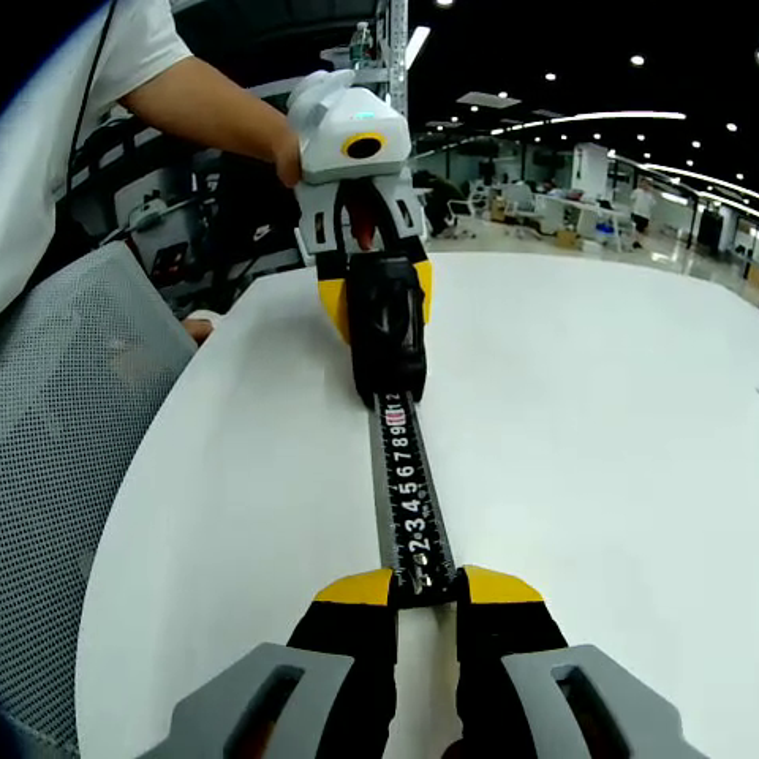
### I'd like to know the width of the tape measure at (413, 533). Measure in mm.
Approx. 28 mm.

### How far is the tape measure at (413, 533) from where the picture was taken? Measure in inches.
Approx. 5.1 in.

